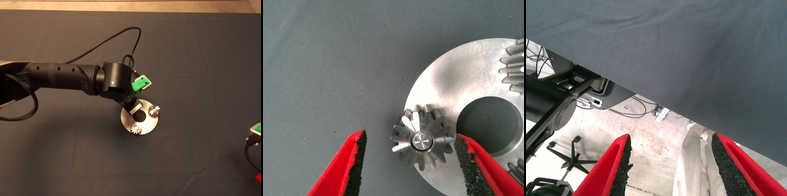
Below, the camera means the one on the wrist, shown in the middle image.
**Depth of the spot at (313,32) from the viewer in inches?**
It's 5.3 inches away.

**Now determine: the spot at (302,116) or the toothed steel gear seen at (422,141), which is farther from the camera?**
The spot at (302,116) sits farther back.

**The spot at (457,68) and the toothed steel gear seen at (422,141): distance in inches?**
Straight line: 2.3 inches.

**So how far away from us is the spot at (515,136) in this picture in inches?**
Roughly 4.9 inches.

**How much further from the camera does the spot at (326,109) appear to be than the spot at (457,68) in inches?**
1.0 inches farther.

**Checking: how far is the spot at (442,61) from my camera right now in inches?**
I'd say 4.6 inches.

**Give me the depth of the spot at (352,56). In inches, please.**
Roughly 5.2 inches.

